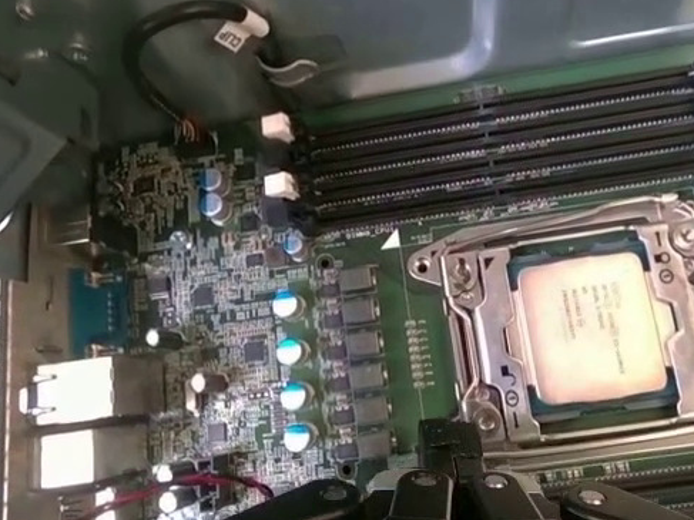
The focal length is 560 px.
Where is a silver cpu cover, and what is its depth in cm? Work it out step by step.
Position in the image: (582, 328)
Opposite edges: (573, 213), (615, 454)
Apparent span = √((615 − 573)² + (454 − 213)²) = 245 px
True span ≈ 7.4 cm
Depth = focal length × true span / apparent span = 560 × 7.4 / 245 = 16.9 cm
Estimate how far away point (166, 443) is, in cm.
17.9
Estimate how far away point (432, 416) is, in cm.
17.4
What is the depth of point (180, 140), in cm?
19.0
